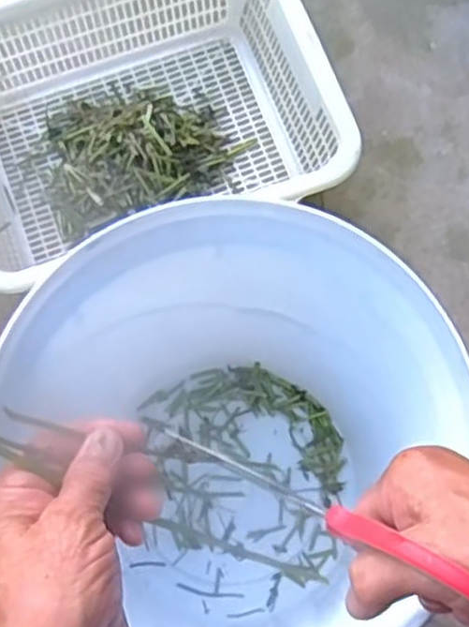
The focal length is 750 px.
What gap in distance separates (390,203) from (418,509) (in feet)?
1.953

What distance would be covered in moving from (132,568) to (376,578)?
1.542 feet

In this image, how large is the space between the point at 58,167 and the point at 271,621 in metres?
0.550

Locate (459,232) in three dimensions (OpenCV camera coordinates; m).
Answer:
(0.255, -0.090, 0.871)

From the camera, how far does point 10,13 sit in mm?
883

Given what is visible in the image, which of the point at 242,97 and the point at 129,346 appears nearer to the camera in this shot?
the point at 129,346

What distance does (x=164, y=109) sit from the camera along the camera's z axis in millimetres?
872

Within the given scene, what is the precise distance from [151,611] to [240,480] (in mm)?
160

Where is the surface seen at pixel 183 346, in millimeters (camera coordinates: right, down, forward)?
(-55, 36, 800)

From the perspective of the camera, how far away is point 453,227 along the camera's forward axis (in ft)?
2.858

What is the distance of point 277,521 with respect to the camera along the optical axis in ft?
2.475

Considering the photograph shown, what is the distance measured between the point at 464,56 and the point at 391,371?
0.536 metres

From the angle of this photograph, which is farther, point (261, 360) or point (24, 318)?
point (261, 360)

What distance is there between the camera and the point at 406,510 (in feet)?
1.114

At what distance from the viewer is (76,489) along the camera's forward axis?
33.6 centimetres

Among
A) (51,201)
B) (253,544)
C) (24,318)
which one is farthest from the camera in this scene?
(51,201)

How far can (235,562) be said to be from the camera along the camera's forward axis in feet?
2.447

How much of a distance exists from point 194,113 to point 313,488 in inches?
17.90

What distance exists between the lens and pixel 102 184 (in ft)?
2.793

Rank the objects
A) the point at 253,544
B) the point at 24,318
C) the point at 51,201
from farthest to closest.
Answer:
1. the point at 51,201
2. the point at 253,544
3. the point at 24,318

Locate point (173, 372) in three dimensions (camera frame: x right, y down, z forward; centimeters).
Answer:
(-6.6, 6.4, 80.5)

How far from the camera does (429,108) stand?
0.933 m

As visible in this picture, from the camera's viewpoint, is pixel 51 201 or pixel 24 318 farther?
pixel 51 201
